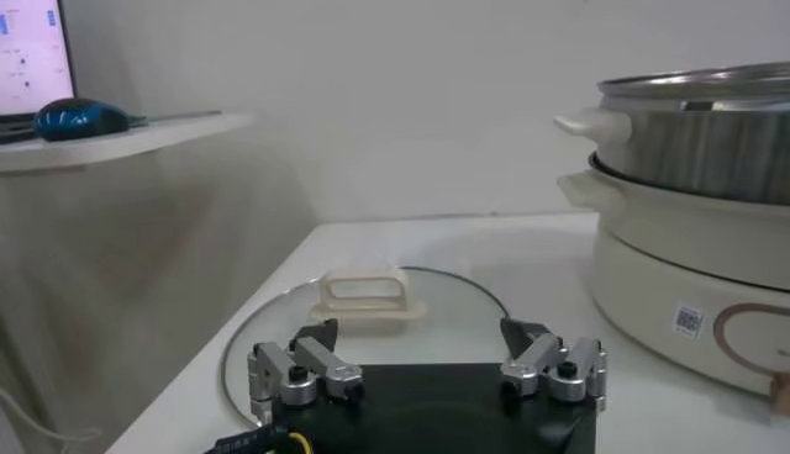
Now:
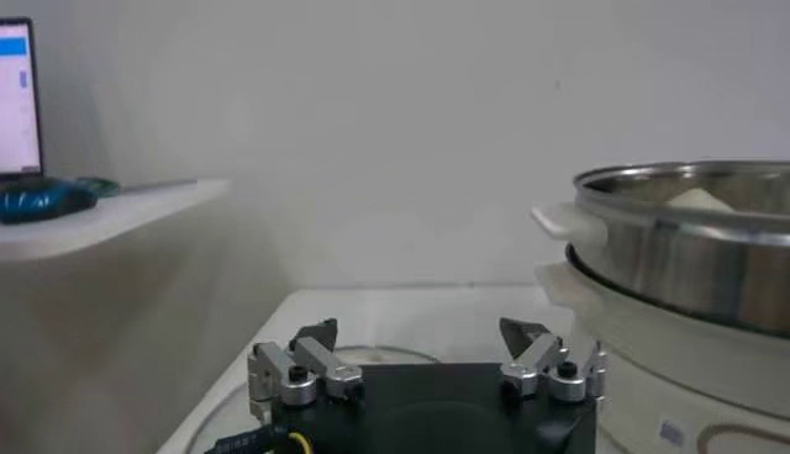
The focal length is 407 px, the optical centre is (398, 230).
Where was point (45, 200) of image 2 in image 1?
[83, 118]
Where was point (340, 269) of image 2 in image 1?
[362, 203]
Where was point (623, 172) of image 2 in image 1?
[653, 81]
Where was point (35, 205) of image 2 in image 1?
[74, 122]
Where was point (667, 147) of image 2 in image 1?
[702, 65]
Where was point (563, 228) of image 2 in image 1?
[584, 125]
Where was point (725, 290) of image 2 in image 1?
[753, 166]
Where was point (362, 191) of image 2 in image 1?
[383, 123]
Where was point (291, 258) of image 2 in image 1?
[315, 192]
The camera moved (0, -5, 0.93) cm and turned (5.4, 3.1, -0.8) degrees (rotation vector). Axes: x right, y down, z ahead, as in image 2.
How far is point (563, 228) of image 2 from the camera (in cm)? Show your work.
In image 1: (584, 125)
Lens distortion: small
Without the rotation = (584, 125) rotated by (-5.4, -3.1, 0.8) degrees = (556, 169)
Parallax in y = 169 − 228 = -59 px
Pixels from centre = 169 − 230 = -61 px
Depth = (focal length × move down − pixels from centre × move ahead) ÷ parallax = (407 × (-5) − (-61) × 0.93) ÷ (-59) = (-2035 − (-56.73)) ÷ (-59) = -1978.27 ÷ (-59) = 33.5 cm
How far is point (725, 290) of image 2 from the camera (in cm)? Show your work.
In image 1: (753, 166)
Lens distortion: small
Without the rotation = (753, 166) rotated by (-5.4, -3.1, 0.8) degrees = (713, 211)
Parallax in y = 211 − 290 = -79 px
Pixels from centre = 211 − 230 = -19 px
Depth = (focal length × move down − pixels from centre × move ahead) ÷ parallax = (407 × (-5) − (-19) × 0.93) ÷ (-79) = (-2035 − (-17.67)) ÷ (-79) = -2017.33 ÷ (-79) = 25.5 cm
